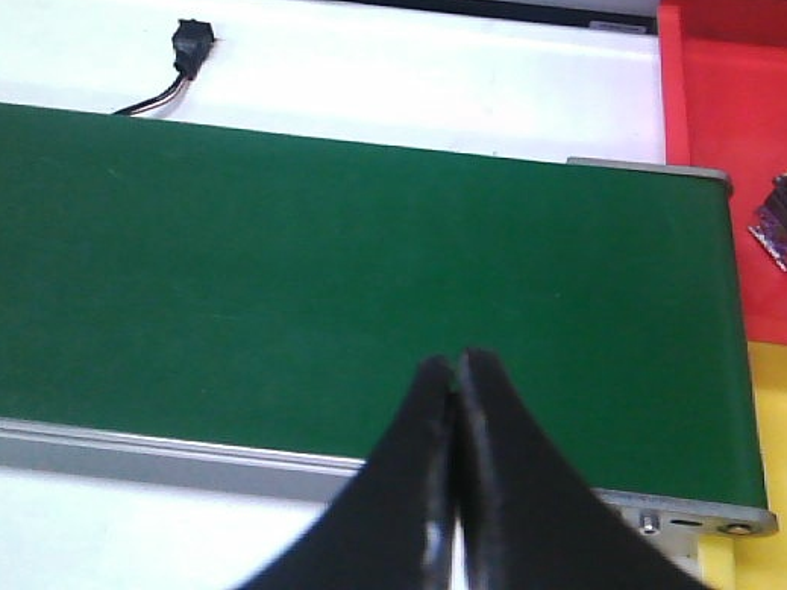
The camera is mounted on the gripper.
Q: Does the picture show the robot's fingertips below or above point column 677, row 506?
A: Above.
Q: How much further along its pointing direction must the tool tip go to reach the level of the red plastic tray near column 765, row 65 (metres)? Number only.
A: 0.381
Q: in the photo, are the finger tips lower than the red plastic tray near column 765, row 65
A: Yep.
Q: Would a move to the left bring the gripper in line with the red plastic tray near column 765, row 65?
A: Nope.
